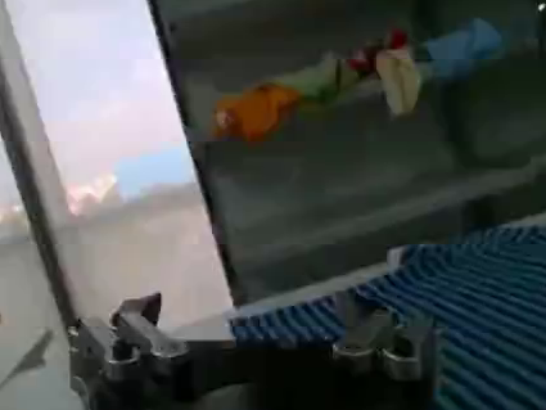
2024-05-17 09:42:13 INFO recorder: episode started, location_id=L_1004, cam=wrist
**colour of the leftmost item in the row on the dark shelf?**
orange

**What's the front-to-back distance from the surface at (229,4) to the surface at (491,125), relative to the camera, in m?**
0.42 m

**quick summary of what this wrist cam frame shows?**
A tilted view past dark gripper jaws of striped fabric on a pale surface, with a row of colourful soft-looking items on a dark shelf behind and a bright window to the left.

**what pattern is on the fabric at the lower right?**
stripes

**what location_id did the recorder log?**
L_1004

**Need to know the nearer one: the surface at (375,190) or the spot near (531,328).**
The spot near (531,328)

